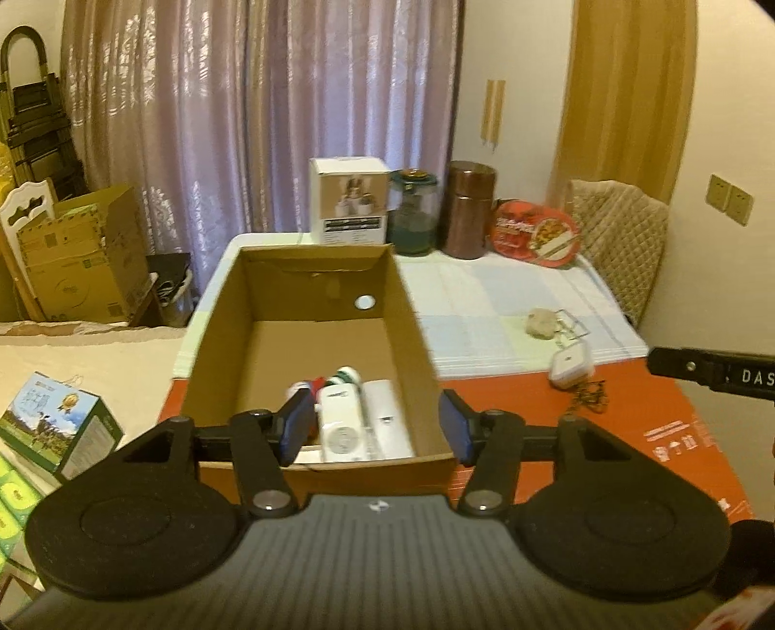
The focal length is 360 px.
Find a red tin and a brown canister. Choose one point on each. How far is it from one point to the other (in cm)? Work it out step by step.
Red tin: pixel (535, 232), depth: about 73.3 cm
Brown canister: pixel (471, 208), depth: about 69.7 cm
Difference across the image: about 16.3 cm
Depth difference = 73.3 - 69.7 = 3.6 cm
Distance = sqrt(difference across the image^2 + depth difference^2) = sqrt(16.3^2 + 3.6^2) = 16.7 cm
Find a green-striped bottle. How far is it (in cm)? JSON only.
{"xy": [348, 373], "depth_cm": 42.7}
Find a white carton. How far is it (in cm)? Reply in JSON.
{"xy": [349, 201], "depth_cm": 64.0}
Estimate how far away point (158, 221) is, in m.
1.51
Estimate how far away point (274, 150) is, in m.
1.40
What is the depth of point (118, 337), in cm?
85.8
